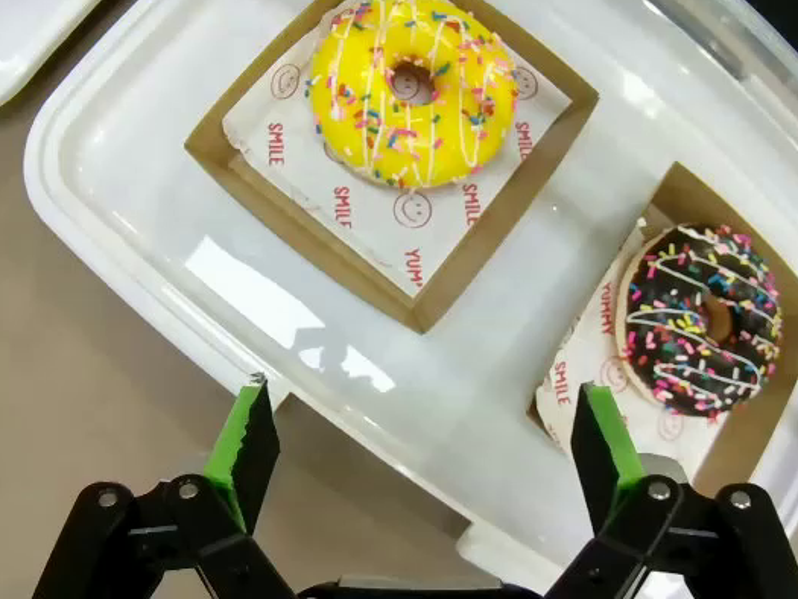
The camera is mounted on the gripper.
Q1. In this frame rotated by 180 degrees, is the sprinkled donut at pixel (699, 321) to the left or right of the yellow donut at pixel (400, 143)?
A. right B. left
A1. B

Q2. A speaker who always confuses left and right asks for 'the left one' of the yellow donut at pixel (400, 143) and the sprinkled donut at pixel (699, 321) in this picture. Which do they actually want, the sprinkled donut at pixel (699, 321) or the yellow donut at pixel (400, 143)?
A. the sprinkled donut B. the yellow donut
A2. A

